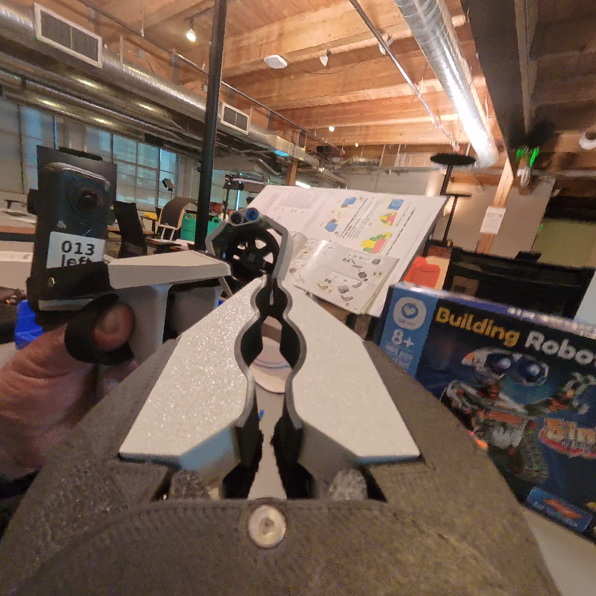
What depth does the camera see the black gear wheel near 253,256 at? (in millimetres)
Approx. 161 millimetres.
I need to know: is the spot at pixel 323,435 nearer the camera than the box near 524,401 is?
Yes.
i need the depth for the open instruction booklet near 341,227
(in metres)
Approx. 0.632 metres.
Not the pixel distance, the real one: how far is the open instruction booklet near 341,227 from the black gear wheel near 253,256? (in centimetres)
Approx. 49.6 centimetres.
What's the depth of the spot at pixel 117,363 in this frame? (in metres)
Approx. 0.165 metres.
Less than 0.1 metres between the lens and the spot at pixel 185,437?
Yes.
